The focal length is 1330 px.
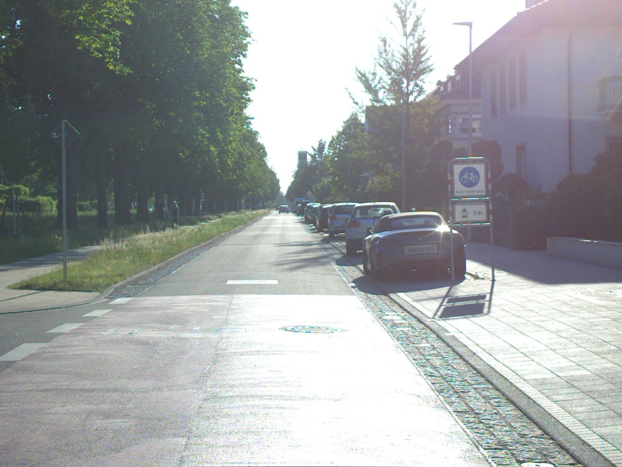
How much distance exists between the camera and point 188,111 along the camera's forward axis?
177 ft

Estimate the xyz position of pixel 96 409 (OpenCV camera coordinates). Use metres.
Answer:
(-1.63, 1.33, 10.14)

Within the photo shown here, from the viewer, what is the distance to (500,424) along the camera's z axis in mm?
9487

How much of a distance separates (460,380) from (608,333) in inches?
134

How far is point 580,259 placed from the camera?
29.4 m

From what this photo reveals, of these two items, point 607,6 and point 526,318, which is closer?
point 526,318

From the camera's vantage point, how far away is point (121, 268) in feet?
99.1

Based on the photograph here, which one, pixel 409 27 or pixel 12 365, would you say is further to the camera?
pixel 409 27

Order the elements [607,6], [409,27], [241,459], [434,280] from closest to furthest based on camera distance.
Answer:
[241,459] → [434,280] → [607,6] → [409,27]

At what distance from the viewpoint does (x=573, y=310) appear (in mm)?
17507

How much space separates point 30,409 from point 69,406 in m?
0.30

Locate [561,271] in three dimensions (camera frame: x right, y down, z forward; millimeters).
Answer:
(4808, 733, 25649)

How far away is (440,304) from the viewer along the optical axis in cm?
2000

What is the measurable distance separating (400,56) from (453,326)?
57339 millimetres

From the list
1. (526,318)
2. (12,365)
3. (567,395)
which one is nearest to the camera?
(567,395)

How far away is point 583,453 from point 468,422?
4.38 ft

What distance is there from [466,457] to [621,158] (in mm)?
38087

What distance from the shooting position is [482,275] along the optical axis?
2664 cm

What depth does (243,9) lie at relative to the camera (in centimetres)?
7620

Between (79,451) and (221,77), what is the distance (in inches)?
1741

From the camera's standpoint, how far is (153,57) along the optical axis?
52.1m

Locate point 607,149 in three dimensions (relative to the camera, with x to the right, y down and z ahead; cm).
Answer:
(1050, -295, 4736)

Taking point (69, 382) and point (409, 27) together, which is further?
point (409, 27)
